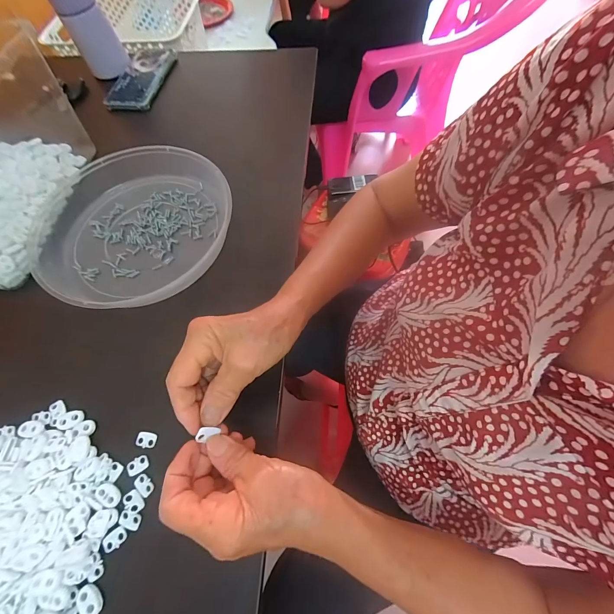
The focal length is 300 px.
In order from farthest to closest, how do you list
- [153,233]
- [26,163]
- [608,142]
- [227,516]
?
[26,163] → [153,233] → [227,516] → [608,142]

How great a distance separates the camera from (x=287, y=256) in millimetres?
390

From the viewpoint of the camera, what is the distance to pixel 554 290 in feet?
0.48

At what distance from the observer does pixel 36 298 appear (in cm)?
34.4

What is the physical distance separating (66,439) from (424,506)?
1.197ft

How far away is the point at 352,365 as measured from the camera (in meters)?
0.39

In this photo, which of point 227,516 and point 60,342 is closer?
point 227,516

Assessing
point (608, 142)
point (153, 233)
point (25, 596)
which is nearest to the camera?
point (608, 142)

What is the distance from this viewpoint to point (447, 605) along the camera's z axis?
20.4 cm

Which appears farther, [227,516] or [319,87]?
[319,87]

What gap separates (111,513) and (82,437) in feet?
0.25

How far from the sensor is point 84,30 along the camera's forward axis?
47.8cm

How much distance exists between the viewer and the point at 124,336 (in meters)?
0.31

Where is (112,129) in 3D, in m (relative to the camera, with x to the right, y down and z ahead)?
(-0.354, -0.323, 0.540)

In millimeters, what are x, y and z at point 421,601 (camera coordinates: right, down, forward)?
(75, 195, 197)

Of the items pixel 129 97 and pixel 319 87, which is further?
pixel 319 87

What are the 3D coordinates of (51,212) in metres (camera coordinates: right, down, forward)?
(-0.343, -0.127, 0.400)

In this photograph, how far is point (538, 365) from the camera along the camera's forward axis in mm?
160

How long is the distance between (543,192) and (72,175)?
1.821 ft

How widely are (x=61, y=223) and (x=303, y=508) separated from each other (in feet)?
1.52

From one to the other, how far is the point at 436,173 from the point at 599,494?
0.765 ft

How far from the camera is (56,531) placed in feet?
0.80

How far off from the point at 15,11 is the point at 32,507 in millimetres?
941
